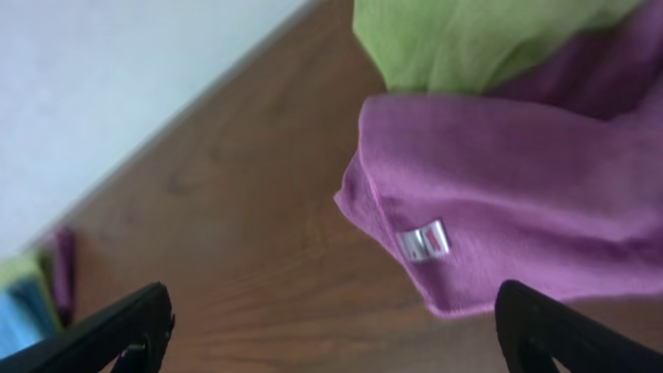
the cloth located at <500, 42> alignment move from the tool axis:
10.8 centimeters right, 6.5 centimeters up
left or right from the jaws to the tag located at <425, 245>:
right
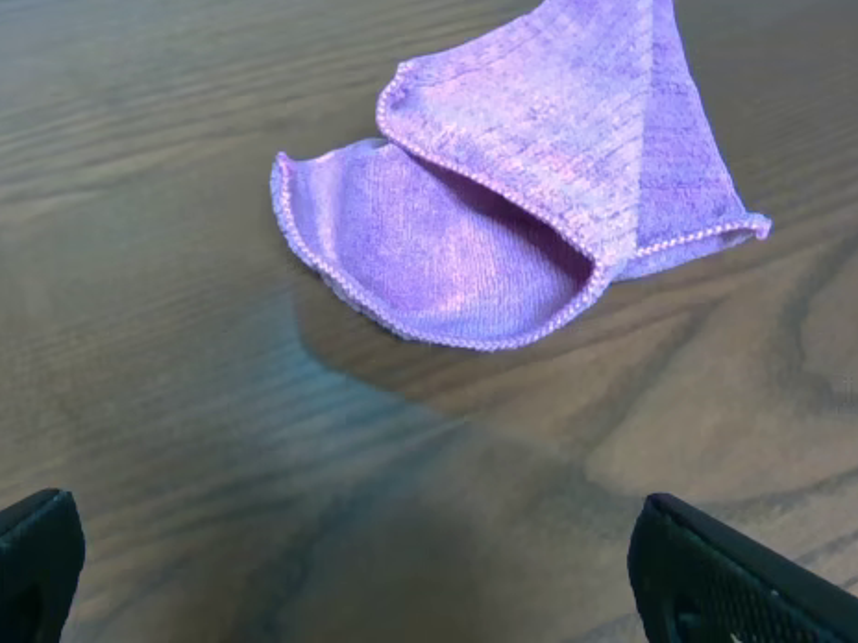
left or right from the jaws to the cloth located at <503, 255>:
right
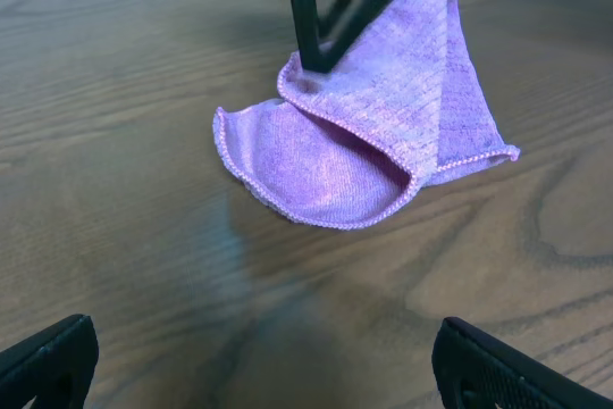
left or right from the jaws to the cloth located at <378, 130>:
right
